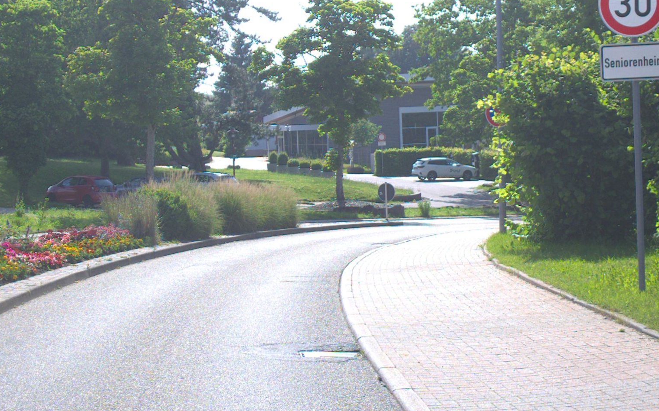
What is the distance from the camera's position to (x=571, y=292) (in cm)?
1544

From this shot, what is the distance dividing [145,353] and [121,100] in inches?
1321

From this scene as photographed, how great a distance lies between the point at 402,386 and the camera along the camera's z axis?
10127 mm

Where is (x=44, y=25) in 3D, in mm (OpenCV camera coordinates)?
(-12589, -7898, 65384)

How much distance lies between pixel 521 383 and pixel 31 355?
14.0ft

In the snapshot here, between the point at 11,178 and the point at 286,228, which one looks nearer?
the point at 286,228

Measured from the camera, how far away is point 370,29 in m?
58.0

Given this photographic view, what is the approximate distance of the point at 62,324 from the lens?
48.1 ft

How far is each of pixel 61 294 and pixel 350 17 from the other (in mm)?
43546

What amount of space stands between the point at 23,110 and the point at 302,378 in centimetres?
5603

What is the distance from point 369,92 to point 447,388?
163 ft

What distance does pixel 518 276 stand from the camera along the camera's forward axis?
1865cm

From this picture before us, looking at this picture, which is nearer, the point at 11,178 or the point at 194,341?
the point at 194,341

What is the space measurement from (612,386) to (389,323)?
4680 millimetres

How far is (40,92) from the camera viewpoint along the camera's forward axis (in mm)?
66011

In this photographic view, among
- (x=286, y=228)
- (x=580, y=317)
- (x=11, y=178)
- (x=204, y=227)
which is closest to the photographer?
(x=580, y=317)

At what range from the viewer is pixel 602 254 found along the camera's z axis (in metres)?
20.5

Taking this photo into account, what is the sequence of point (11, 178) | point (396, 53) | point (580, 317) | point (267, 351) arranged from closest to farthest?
point (267, 351) < point (580, 317) < point (396, 53) < point (11, 178)

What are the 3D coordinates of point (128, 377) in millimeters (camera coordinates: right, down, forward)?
(-1465, 1248, 10808)

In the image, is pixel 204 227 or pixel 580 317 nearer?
pixel 580 317

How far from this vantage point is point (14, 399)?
9.86 metres

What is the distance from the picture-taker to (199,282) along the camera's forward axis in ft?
66.5

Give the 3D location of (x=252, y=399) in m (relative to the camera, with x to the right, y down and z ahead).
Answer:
(-0.51, 1.27, 9.80)
